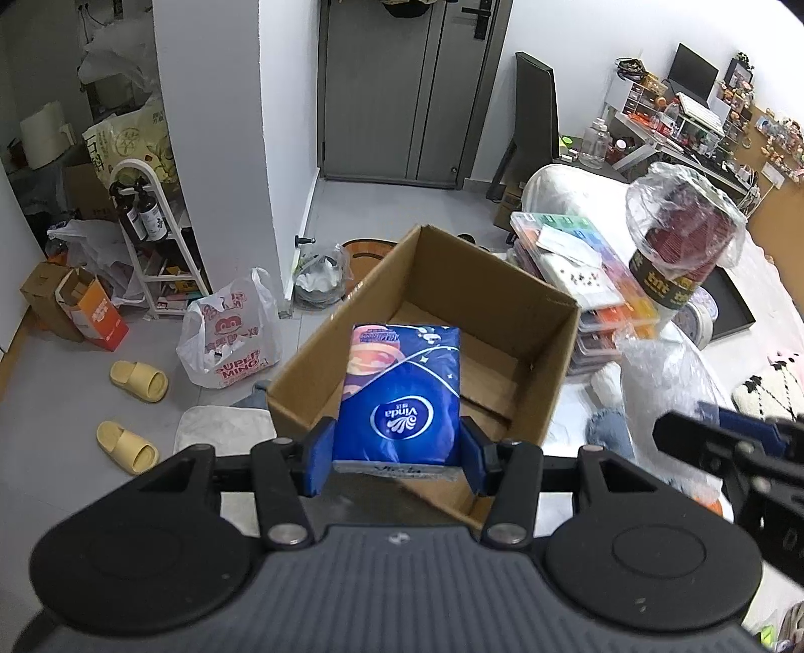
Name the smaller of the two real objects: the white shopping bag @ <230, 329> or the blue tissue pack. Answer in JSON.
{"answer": "blue tissue pack"}
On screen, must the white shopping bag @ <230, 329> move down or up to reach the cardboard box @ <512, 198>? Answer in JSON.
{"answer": "up"}
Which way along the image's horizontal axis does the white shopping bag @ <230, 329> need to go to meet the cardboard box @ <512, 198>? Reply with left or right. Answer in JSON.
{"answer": "right"}
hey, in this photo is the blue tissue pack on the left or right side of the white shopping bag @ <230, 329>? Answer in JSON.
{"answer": "right"}
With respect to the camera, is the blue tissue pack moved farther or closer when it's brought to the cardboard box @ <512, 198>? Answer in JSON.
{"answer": "farther"}
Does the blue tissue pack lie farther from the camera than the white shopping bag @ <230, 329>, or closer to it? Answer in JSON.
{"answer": "closer"}
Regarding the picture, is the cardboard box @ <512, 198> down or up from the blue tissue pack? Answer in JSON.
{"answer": "up"}
